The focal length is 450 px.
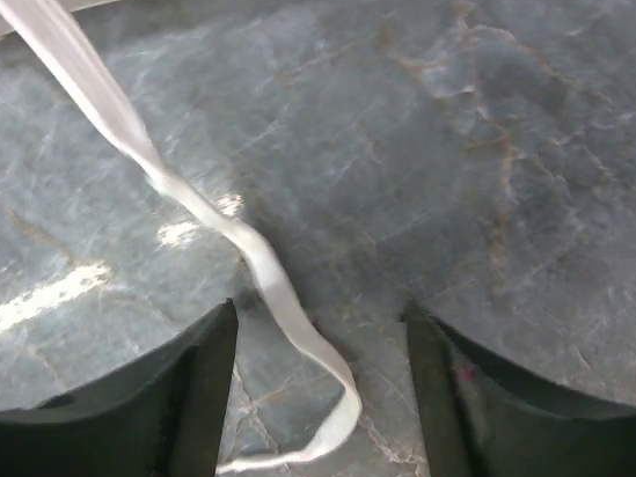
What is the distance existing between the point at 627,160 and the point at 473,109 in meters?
0.047

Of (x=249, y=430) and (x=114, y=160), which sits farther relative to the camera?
(x=249, y=430)

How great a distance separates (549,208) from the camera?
0.133 m

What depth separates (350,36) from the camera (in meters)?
0.119

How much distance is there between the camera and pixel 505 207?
0.134 meters

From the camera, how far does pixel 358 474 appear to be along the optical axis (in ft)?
0.601

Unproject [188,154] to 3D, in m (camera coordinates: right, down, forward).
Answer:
(-0.038, -0.025, 0.136)

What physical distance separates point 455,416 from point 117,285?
0.388 ft

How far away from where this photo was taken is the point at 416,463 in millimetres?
178

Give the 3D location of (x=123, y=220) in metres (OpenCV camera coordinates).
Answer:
(-0.062, -0.006, 0.146)

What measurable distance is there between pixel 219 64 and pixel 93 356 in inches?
4.61

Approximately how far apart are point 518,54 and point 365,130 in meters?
0.044

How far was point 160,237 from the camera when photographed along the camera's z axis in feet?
0.484

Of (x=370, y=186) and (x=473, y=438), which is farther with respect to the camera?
(x=370, y=186)

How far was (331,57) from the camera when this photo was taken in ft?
0.400

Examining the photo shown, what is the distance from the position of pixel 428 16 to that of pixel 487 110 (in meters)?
0.029

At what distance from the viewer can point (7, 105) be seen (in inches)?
5.29

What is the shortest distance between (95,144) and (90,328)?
0.069 m

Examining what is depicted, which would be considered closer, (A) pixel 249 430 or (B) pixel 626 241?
(B) pixel 626 241

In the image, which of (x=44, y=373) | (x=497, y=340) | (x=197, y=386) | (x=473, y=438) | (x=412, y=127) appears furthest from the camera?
(x=44, y=373)

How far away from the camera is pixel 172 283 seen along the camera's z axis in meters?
0.154

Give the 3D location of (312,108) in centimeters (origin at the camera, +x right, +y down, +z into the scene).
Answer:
(-0.2, -3.6, 12.7)

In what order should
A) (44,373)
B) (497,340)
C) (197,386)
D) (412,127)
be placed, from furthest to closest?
1. (44,373)
2. (497,340)
3. (412,127)
4. (197,386)
